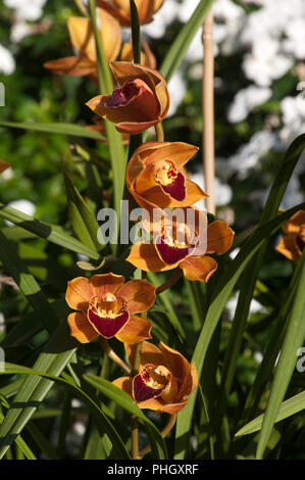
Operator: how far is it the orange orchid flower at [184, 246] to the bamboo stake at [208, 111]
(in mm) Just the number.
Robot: 228
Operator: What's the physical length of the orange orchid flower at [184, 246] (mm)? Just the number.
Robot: 68
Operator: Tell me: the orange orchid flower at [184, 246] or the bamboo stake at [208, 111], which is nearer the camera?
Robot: orange orchid flower
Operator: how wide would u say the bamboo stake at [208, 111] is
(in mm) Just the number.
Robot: 9
